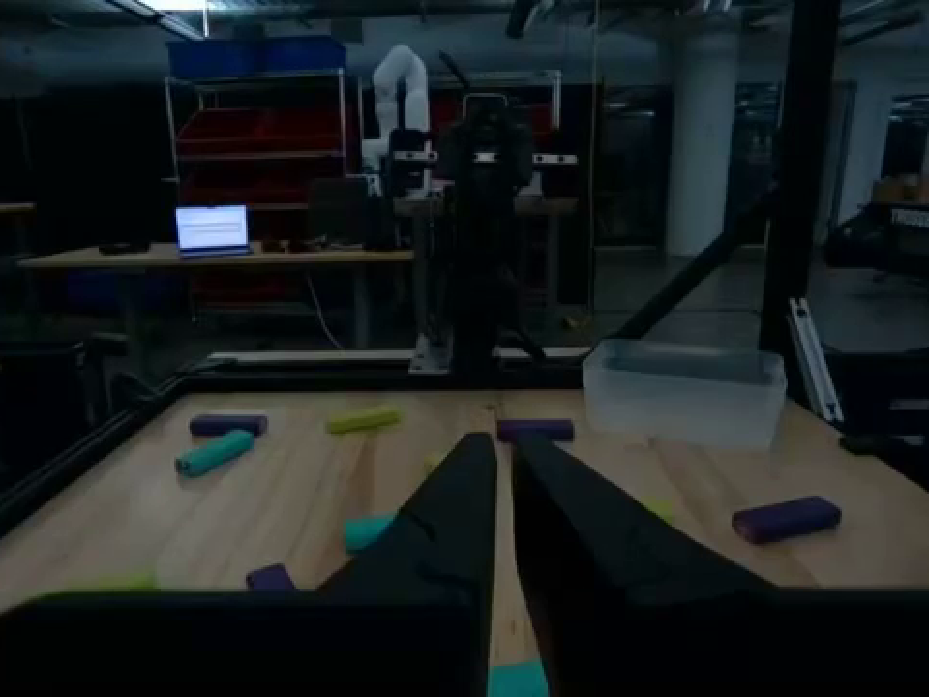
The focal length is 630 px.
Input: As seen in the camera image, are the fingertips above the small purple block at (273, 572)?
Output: yes
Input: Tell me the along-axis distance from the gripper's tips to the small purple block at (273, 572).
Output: 9.0 in
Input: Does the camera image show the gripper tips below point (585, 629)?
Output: no
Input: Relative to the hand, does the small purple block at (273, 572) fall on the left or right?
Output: left
